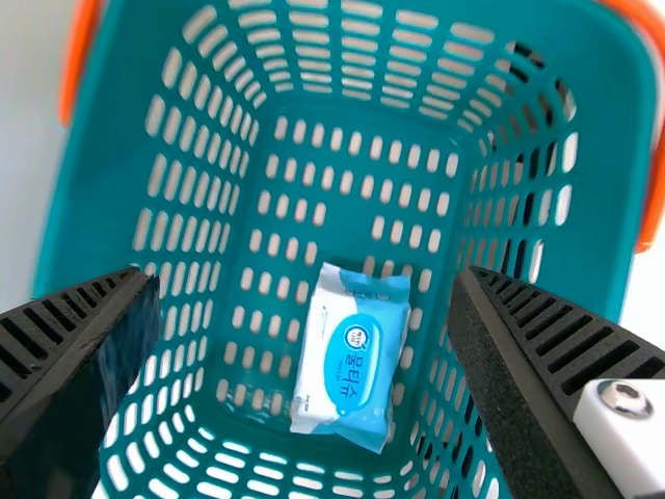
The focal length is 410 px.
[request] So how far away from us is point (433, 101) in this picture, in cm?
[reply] Roughly 32.8 cm.
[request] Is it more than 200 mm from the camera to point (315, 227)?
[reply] Yes.
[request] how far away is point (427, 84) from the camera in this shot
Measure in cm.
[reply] Roughly 30.8 cm.
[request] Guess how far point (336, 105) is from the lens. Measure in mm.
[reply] Roughly 373 mm.
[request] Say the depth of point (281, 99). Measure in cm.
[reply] Roughly 36.4 cm.
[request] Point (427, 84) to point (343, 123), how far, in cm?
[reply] Roughly 9.4 cm.
